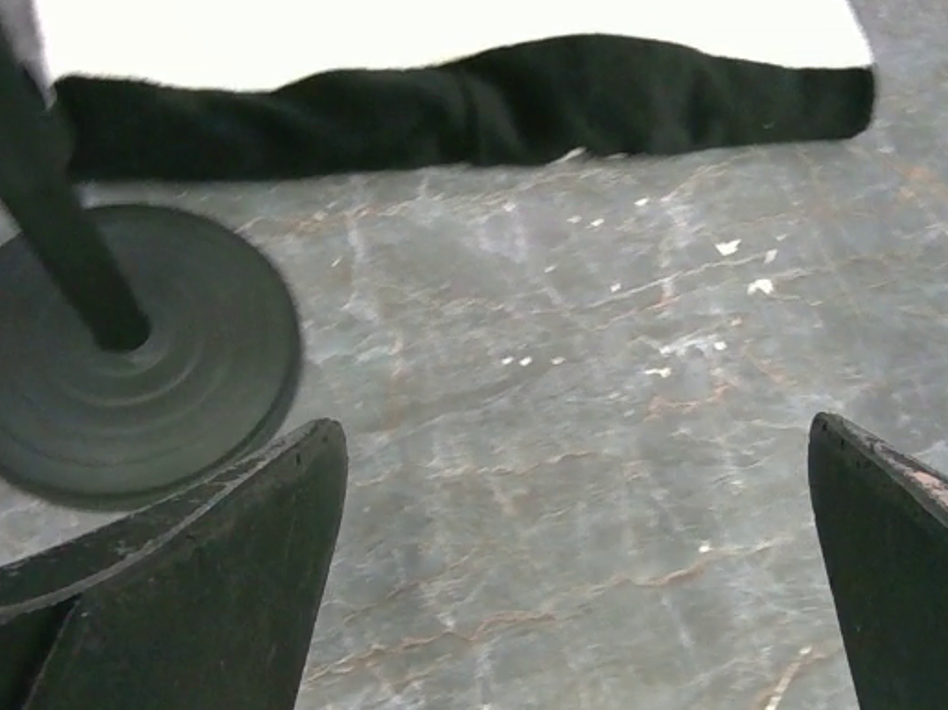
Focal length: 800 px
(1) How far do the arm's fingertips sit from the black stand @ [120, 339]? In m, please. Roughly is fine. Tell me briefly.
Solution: 0.18 meters, roughly.
